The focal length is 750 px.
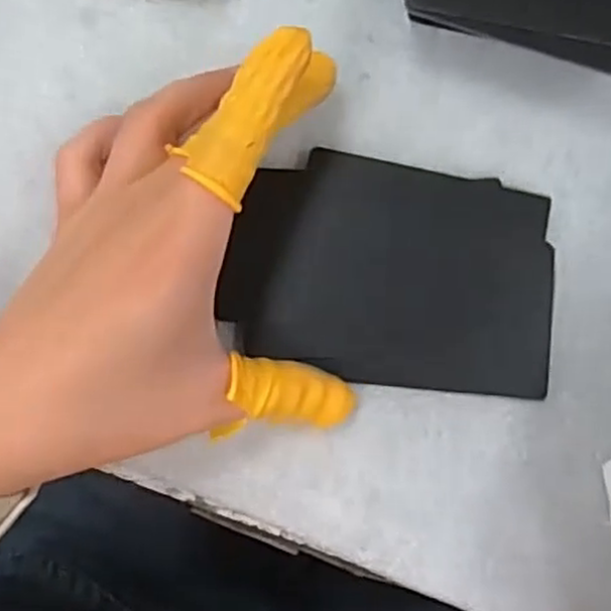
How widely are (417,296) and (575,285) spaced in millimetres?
55

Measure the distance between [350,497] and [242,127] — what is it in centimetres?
13.1

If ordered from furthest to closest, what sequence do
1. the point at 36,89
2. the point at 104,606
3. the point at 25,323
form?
the point at 104,606
the point at 36,89
the point at 25,323

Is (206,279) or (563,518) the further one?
(563,518)

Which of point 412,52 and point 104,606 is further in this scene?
point 104,606

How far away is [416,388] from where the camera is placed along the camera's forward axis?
26.3cm

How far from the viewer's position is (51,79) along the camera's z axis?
0.856ft

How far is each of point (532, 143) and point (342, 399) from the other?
0.11 metres

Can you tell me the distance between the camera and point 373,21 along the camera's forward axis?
26.5 centimetres

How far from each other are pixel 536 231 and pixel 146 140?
13.7 centimetres

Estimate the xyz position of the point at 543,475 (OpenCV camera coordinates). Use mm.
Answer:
(81, 57, 264)

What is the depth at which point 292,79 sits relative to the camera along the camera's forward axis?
0.694 ft

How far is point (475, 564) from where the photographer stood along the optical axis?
0.26 meters

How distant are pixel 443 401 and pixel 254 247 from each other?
84 millimetres

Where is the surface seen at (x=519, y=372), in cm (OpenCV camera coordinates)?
(7.3, 2.2, 26.4)

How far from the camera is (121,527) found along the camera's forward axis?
40.0cm

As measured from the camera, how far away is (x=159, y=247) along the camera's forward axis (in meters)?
0.20

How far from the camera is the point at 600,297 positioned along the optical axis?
266mm

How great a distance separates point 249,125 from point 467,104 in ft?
0.32

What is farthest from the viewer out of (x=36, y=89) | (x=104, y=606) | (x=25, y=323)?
(x=104, y=606)

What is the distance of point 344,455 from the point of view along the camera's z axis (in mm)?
260

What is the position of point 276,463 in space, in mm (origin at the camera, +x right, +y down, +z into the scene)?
(-10, 53, 259)

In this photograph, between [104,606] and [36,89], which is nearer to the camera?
[36,89]
